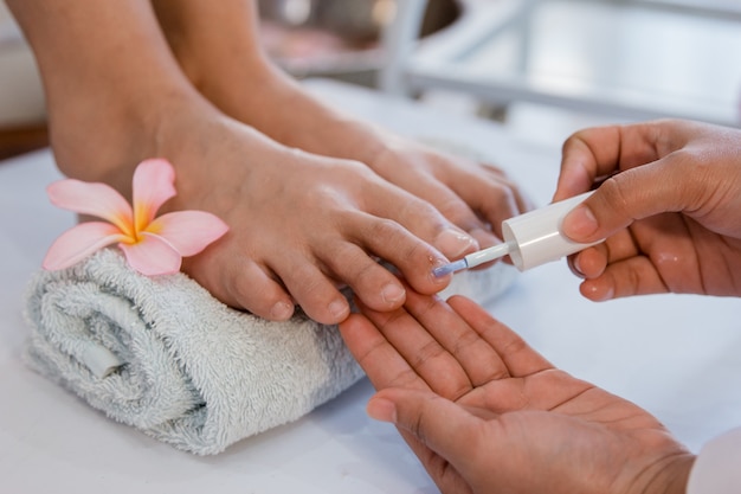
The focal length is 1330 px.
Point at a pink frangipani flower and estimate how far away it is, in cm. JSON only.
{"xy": [130, 223], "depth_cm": 55.1}
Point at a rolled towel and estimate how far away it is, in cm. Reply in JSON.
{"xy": [188, 352], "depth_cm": 49.2}
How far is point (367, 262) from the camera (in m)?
0.518
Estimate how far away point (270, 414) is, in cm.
50.5
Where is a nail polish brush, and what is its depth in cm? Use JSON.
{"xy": [527, 239], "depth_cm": 51.0}
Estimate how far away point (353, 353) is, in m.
0.517
